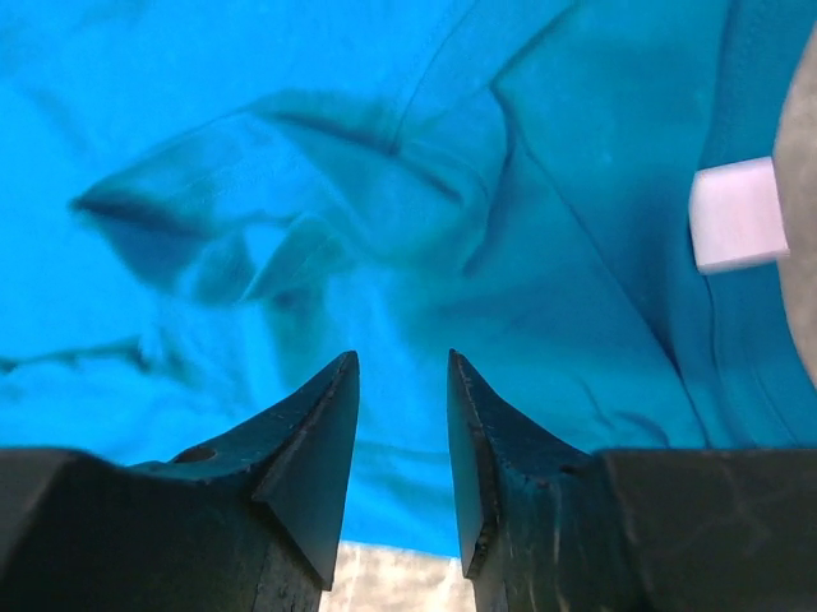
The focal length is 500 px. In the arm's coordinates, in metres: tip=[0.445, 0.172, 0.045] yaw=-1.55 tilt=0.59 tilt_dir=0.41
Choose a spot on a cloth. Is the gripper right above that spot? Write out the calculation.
Cloth: at (253, 190)
Spot straight below the gripper: (424, 330)
Offset right in the image ~ -0.062 m
Offset up in the image ~ 0.046 m
Image right, in the arm's axes = (cos(yaw), sin(yaw)) = (cos(-1.55), sin(-1.55)) = (0.021, -1.000)
Image up, in the arm's axes = (-sin(yaw), cos(yaw)) = (1.000, 0.021)
Move = offset right * image right + offset up * image up = -0.062 * (0.021, -1.000) + 0.046 * (1.000, 0.021) = (0.045, 0.063) m
Target = tip + move = (0.445, 0.172) + (0.045, 0.063) = (0.490, 0.235) m
Length of the move = sqrt(0.045**2 + 0.063**2) = 0.077 m
Lined up (within 0.02 m)? 0.077 >= 0.02, so no
